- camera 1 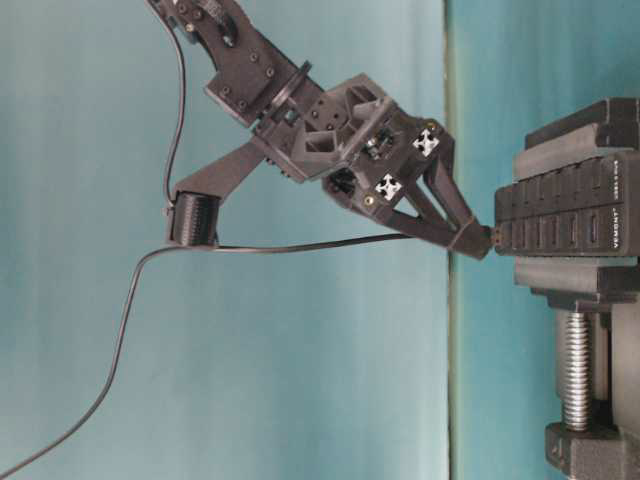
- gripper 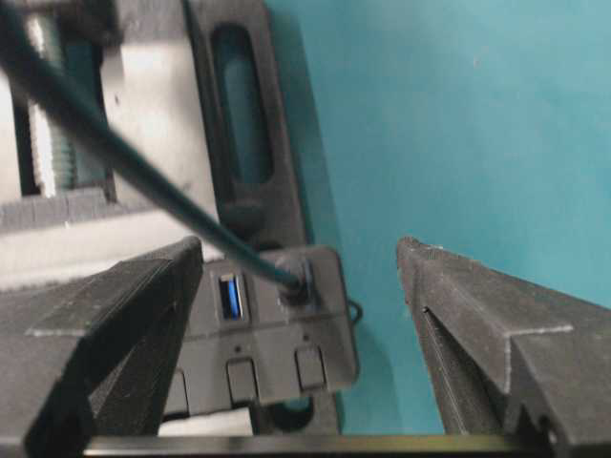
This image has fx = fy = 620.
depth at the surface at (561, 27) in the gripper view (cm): 27.0
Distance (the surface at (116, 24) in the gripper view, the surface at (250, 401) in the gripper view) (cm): 14.4
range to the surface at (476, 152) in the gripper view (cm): 25.9
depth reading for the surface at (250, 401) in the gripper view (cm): 18.3
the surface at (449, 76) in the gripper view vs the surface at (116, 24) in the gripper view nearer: surface at (116, 24) in the gripper view
